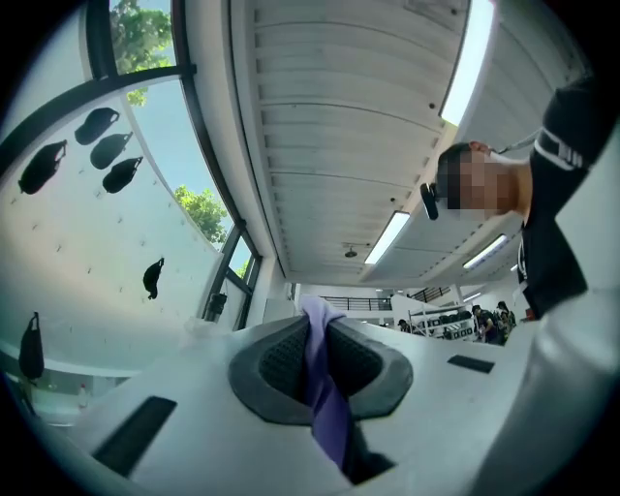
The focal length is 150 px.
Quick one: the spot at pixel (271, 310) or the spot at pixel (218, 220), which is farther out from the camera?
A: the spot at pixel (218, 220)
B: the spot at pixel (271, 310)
B
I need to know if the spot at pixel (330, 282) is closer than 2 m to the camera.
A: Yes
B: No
B
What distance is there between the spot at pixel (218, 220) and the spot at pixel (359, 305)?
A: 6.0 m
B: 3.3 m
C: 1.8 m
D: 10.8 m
A
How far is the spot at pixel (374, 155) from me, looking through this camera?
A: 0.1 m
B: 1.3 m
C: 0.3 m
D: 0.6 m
B
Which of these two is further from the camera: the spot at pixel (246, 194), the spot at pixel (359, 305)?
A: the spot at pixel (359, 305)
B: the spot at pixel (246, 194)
A
